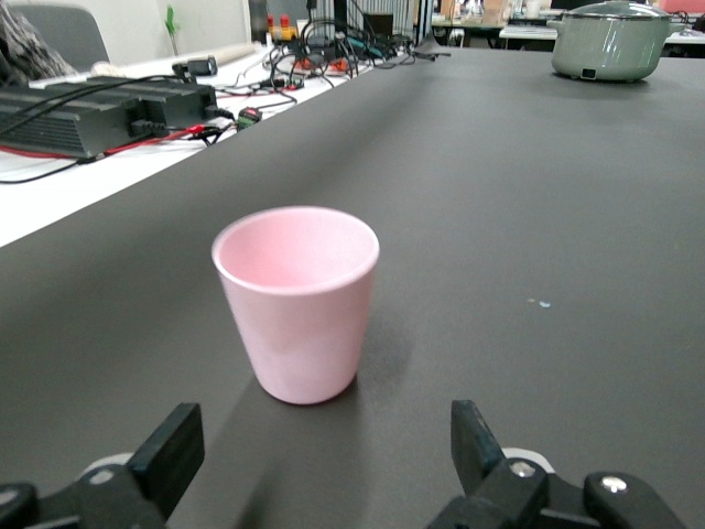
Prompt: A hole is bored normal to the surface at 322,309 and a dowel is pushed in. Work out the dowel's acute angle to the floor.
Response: approximately 8 deg

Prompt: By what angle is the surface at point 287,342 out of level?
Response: approximately 80 deg

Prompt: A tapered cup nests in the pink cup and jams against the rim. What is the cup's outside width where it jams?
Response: approximately 69 mm

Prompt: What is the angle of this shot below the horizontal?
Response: approximately 33 deg

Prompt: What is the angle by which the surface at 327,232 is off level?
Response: approximately 80 deg

